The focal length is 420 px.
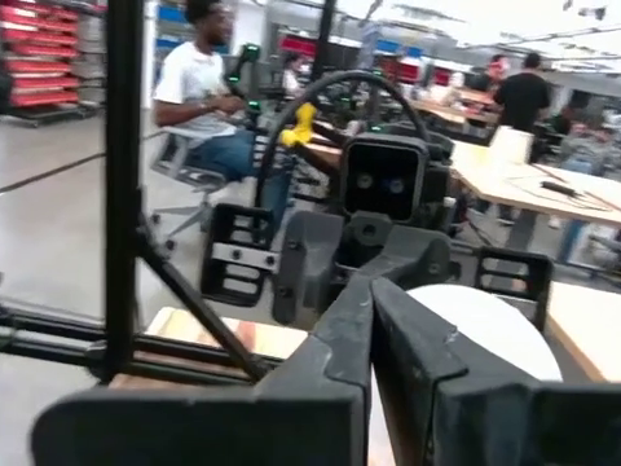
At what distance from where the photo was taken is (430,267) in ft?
0.615

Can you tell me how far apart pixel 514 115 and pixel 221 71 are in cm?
220.1

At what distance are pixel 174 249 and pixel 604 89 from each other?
4485mm

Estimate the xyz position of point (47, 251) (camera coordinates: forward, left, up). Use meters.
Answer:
(2.215, 1.370, -0.098)

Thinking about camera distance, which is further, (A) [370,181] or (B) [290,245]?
(A) [370,181]

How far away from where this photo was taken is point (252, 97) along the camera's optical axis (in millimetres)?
2003

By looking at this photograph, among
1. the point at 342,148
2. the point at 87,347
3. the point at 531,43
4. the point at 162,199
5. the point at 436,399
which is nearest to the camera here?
the point at 436,399

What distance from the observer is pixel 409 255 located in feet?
0.601

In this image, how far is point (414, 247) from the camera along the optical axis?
18.6 cm

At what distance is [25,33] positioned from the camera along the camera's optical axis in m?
3.678

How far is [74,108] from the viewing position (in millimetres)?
4416

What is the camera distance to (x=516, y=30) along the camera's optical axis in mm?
4252

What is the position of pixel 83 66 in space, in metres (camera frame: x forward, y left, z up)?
(4.270, 2.297, 1.685)

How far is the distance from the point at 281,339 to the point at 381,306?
2.252 feet

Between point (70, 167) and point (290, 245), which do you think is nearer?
point (290, 245)

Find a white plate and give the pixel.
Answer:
(489,329)

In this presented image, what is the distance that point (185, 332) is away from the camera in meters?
0.721

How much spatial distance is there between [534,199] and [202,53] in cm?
173.6
